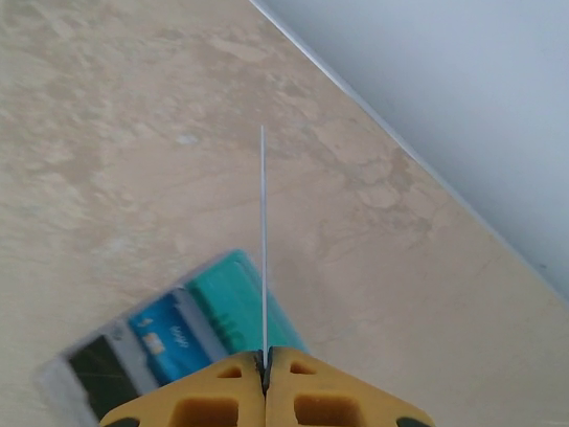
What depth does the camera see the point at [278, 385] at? 0.073 meters
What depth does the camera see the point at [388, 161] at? 0.389 meters
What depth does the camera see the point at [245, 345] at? 0.216 meters
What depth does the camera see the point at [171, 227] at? 0.284 meters
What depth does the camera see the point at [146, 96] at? 0.312 meters
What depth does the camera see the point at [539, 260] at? 0.447 meters
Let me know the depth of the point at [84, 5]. 0.317 meters
